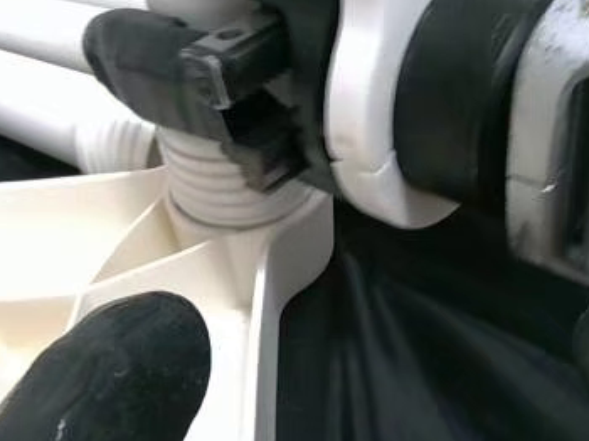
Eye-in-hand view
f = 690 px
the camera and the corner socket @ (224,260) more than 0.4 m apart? No.
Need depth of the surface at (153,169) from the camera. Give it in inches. Estimated at 8.3 in.
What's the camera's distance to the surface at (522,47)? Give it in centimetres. Around 10.9 cm.
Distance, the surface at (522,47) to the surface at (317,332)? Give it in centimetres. They're about 9.9 cm apart.
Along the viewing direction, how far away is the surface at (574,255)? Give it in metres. About 0.122 m from the camera.
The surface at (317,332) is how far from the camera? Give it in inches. Close to 7.3 in.
